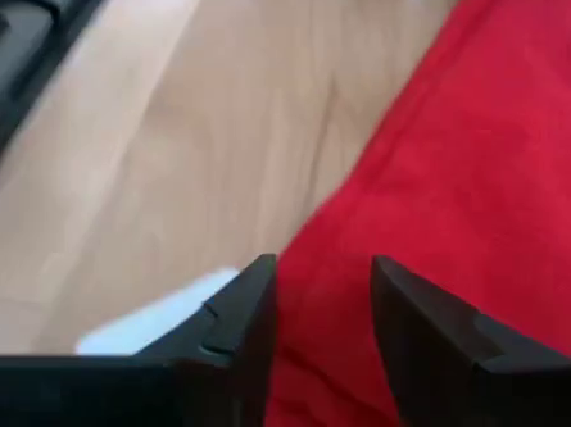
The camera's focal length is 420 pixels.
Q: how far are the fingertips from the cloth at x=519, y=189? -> The straight-line distance between the gripper tips and the cloth at x=519, y=189 is 7.2 centimetres.
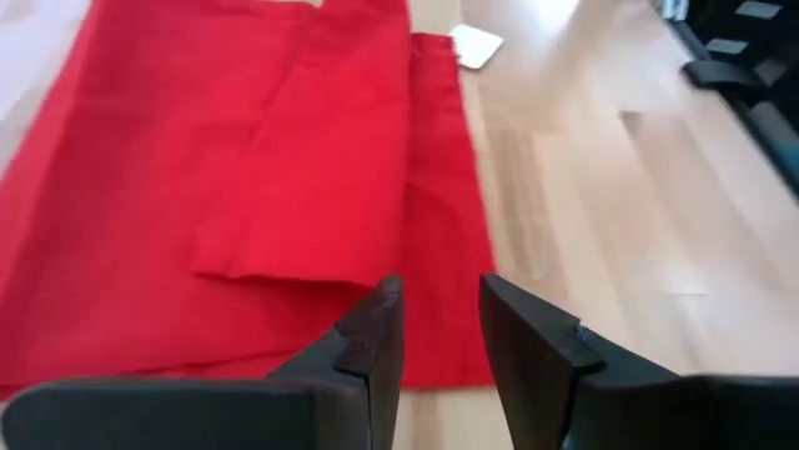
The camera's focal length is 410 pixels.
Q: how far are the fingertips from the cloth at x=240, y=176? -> The straight-line distance between the gripper tips and the cloth at x=240, y=176 is 11.6 centimetres.
